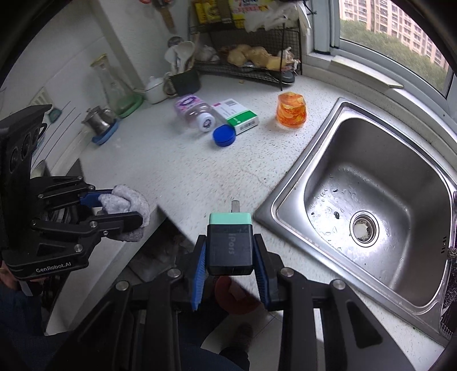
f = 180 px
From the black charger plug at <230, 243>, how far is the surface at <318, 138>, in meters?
0.302
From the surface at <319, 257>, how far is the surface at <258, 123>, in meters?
0.285
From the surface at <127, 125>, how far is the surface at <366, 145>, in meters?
0.754
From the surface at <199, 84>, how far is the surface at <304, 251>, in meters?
0.547
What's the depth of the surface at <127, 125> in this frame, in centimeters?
48.8
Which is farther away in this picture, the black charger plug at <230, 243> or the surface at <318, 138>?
surface at <318, 138>
